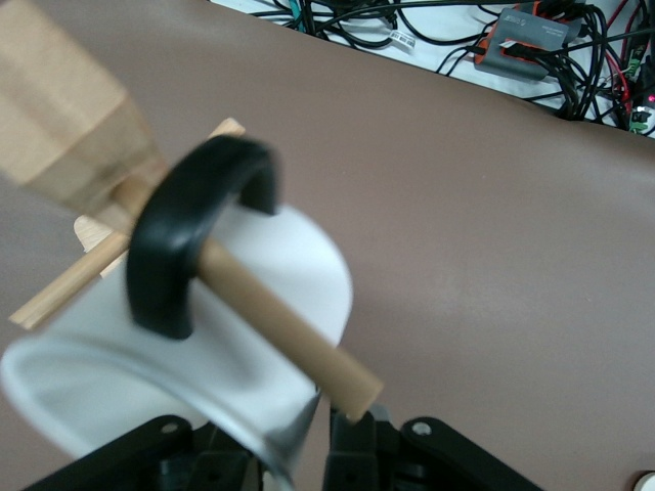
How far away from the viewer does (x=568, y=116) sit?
1.701ft

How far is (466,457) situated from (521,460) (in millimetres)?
460

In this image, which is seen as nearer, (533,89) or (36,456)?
(36,456)

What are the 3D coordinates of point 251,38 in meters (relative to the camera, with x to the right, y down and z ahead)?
(-0.087, -0.232, 0.431)

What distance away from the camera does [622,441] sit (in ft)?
1.647

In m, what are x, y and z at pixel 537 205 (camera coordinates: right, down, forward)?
(0.264, -0.057, 0.502)

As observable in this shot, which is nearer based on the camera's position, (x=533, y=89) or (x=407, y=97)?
(x=407, y=97)

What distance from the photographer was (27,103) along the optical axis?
0.080 metres

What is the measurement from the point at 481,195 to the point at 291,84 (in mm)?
261

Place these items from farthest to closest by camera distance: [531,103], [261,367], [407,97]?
[531,103] → [407,97] → [261,367]

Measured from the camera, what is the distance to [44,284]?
36.4 centimetres

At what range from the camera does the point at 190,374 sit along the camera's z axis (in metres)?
0.111

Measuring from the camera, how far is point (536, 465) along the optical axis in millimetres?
470

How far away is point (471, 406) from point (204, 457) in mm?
432

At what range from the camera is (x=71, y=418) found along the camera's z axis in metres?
0.139

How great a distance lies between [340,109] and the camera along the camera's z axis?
449mm

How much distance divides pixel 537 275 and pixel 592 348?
0.121 meters
